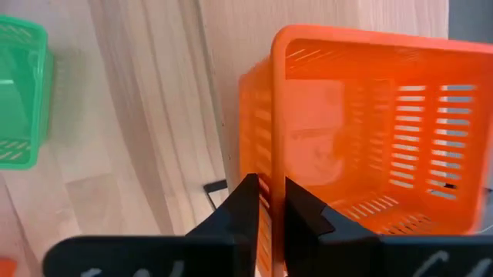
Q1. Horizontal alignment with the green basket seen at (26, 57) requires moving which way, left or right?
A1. For the green basket seen at (26, 57), it's left.

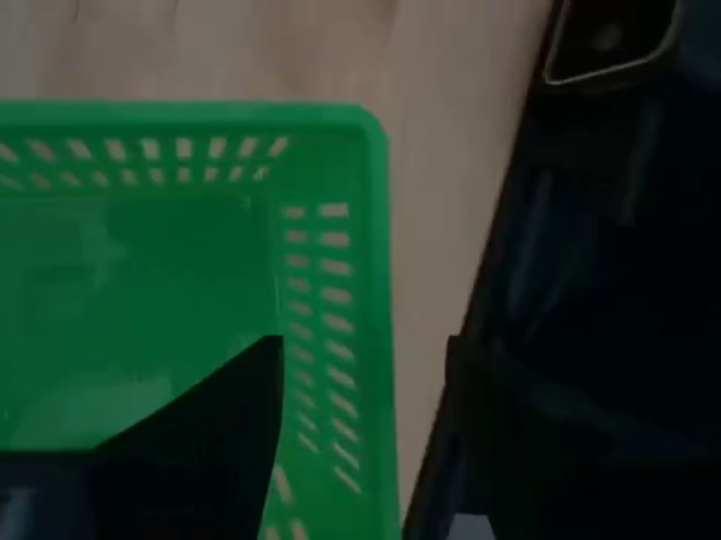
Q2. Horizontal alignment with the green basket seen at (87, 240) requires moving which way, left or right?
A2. For the green basket seen at (87, 240), it's left.

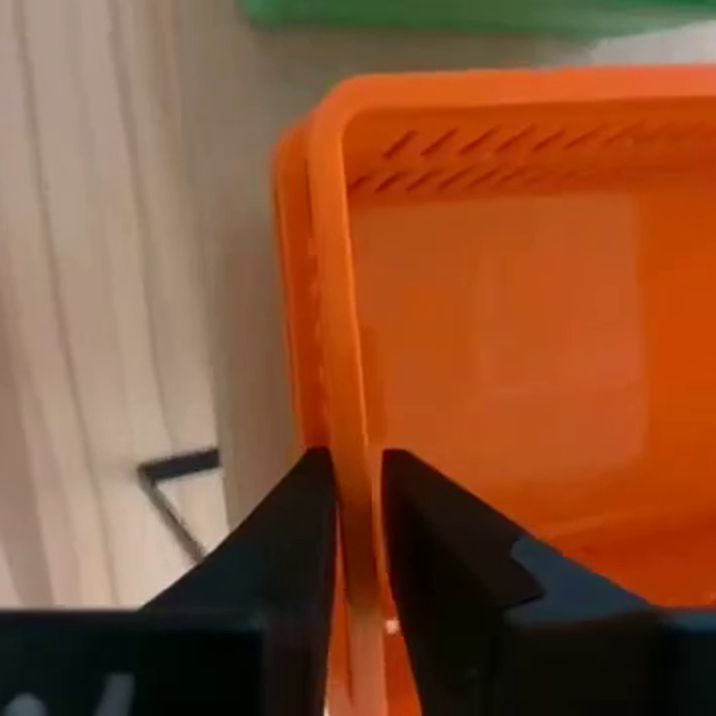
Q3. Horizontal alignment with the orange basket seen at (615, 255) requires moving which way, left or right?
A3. For the orange basket seen at (615, 255), it's right.

